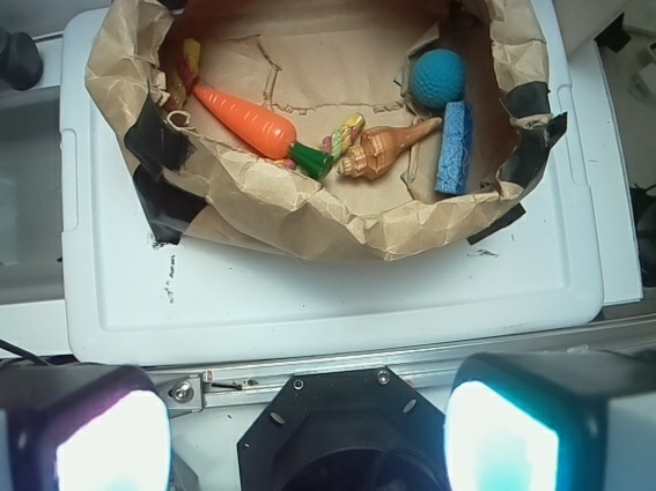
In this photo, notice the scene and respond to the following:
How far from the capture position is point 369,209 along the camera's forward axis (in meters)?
0.302

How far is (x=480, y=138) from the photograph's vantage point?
0.278m

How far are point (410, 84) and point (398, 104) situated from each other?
0.057ft

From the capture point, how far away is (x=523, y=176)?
20.0 centimetres

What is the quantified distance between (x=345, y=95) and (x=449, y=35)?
0.307ft

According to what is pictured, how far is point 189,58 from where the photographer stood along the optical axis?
0.295 m

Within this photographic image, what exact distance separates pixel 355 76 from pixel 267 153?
0.094 meters

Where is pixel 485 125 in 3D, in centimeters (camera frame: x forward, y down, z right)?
(27.3, -8.4, 11.0)

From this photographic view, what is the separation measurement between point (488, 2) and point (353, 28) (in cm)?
12.1

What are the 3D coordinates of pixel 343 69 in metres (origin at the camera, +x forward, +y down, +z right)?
(0.306, -0.141, 0.012)

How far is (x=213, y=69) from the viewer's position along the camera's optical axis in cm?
30.5

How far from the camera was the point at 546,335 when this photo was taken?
0.298 meters

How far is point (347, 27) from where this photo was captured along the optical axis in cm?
30.7

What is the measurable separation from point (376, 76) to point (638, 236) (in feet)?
0.806

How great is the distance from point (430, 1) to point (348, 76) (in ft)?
0.292

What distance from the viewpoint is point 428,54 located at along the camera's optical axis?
0.282 m

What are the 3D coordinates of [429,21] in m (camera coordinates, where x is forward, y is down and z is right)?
(0.306, -0.179, 0.082)

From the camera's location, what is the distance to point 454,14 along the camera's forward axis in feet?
0.973
